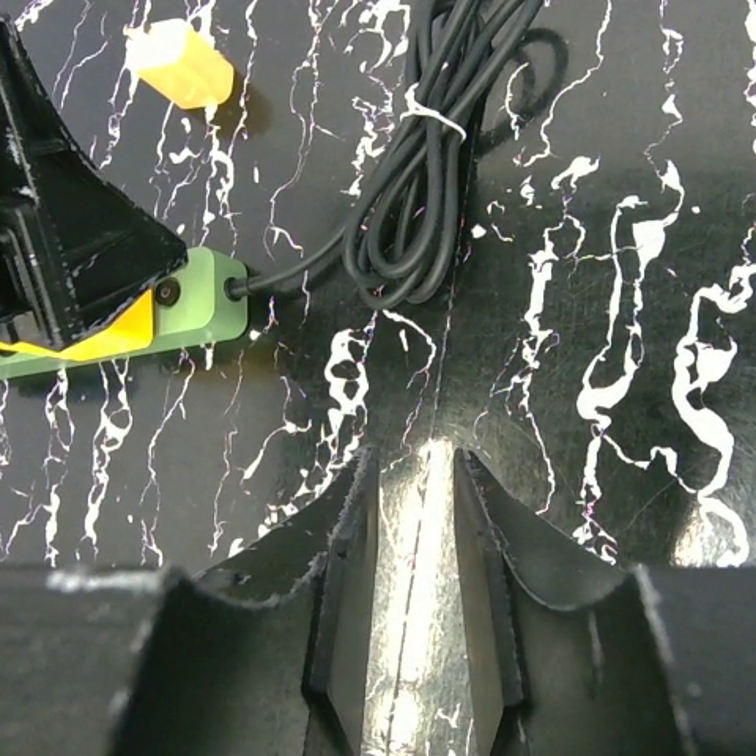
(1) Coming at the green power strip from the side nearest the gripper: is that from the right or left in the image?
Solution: right
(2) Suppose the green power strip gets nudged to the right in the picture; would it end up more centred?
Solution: yes
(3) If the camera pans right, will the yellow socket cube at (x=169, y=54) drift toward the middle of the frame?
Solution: no
